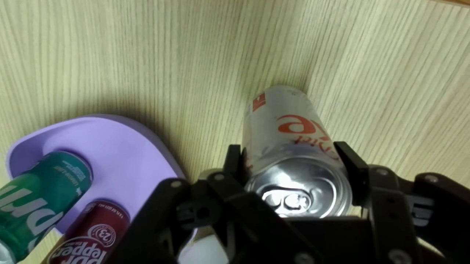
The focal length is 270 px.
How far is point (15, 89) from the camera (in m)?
0.263
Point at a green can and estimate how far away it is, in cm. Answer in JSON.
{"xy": [40, 205], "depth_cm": 23.5}
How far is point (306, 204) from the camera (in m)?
0.135
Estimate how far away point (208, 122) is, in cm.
25.9
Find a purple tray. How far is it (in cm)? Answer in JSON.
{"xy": [121, 146], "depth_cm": 28.1}
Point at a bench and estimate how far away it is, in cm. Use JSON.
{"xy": [176, 55], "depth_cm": 22.9}
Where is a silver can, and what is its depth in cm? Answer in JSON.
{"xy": [293, 146], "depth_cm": 13.3}
